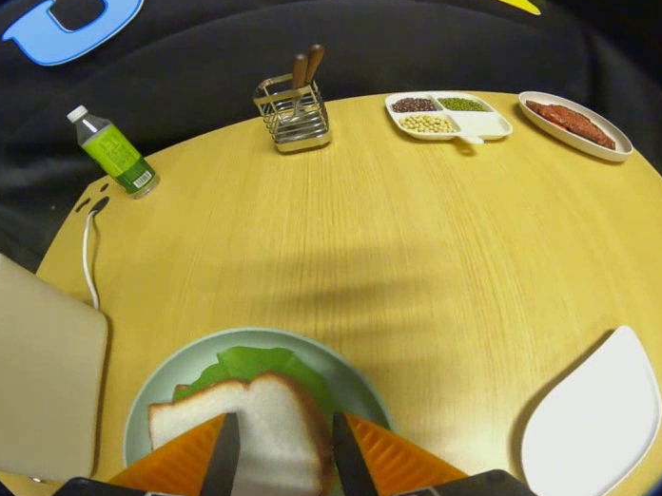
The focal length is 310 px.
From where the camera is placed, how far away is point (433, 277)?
0.781 ft

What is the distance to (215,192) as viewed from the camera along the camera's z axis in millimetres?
392

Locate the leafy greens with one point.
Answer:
[263,363]

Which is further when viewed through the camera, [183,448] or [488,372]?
[488,372]

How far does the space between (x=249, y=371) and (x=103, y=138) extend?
1.454 ft

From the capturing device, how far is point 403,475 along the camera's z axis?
7.7 cm

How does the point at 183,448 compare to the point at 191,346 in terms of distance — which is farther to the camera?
the point at 191,346

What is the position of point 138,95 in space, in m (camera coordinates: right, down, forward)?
(-0.358, -0.378, 0.467)

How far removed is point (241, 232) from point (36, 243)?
0.83 metres

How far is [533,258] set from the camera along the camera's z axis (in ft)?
0.75

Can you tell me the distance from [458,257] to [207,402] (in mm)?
224

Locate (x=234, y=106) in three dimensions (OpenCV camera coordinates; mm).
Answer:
(-175, -332, 543)

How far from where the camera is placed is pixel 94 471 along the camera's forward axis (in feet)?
0.50

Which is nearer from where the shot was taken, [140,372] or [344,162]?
[140,372]

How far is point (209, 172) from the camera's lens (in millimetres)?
434

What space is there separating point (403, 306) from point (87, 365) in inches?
11.17

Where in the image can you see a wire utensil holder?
(294, 114)

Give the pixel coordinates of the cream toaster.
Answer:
(21, 380)

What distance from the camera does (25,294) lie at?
0.16 meters

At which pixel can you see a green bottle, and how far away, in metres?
(114, 152), 0.376 metres

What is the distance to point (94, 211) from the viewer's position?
47.2 cm
